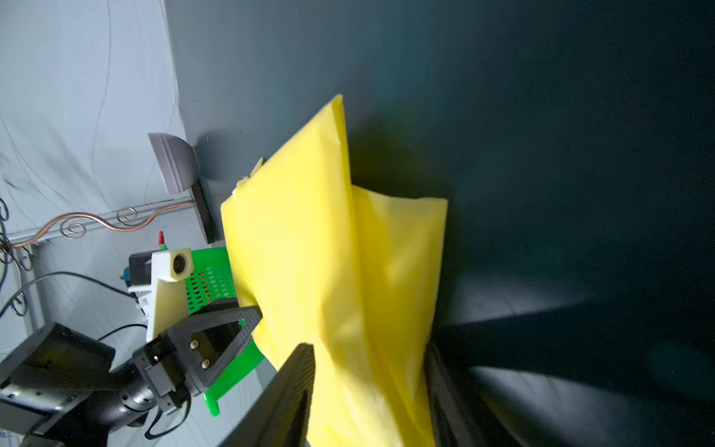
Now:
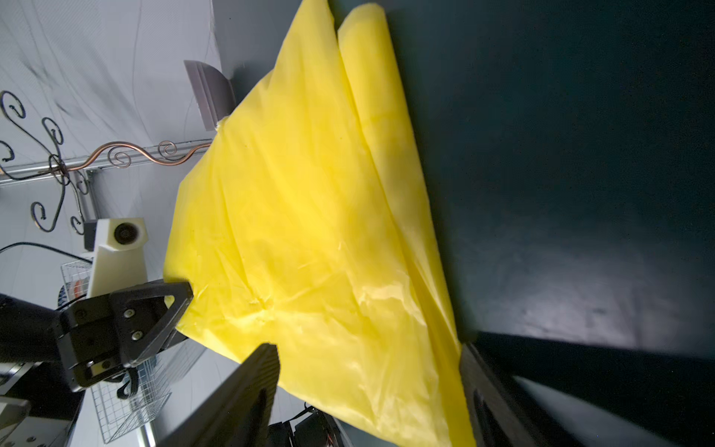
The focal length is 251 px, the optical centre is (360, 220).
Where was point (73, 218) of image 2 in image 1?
[13, 298]
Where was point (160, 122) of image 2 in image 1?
[119, 188]
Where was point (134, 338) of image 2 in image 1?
moved
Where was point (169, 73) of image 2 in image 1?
[132, 143]
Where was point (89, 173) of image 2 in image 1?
[34, 247]
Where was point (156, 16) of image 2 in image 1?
[121, 96]
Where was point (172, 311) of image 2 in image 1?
moved
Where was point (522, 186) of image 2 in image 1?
moved
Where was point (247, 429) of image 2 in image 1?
on the gripper
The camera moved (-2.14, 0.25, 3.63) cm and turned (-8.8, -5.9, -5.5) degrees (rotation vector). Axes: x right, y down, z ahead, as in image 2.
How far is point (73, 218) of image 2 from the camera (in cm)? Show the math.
In image 1: (13, 298)
Lens distortion: small
Without the rotation = (13, 298) rotated by (8.8, 5.9, 5.5) degrees = (82, 223)
Disparity in x = 82 − 73 = 9 px, too small to triangulate
Depth by eye ≈ 64.0 cm
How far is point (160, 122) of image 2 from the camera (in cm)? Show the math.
In image 1: (119, 188)
Lens distortion: small
Without the rotation = (119, 188) rotated by (8.8, 5.9, 5.5) degrees = (162, 131)
Disparity in y = 131 − 122 = 9 px, too small to triangulate
Depth by eye ≈ 71.5 cm
